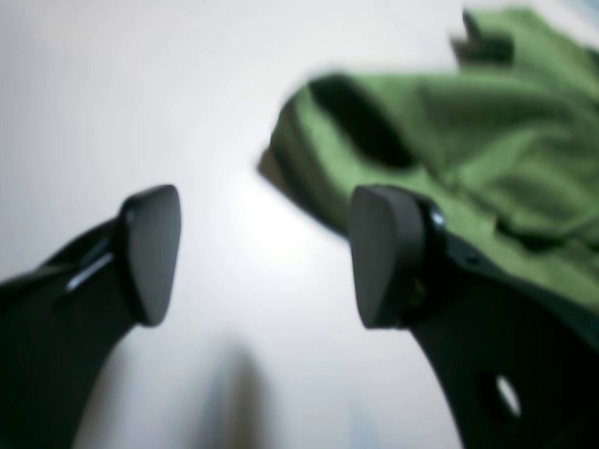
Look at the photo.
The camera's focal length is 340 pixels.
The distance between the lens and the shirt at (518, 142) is 242 mm.
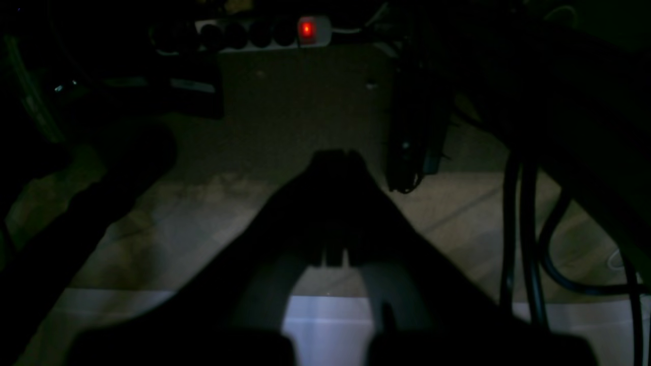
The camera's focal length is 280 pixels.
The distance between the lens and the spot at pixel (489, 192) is 788 mm.
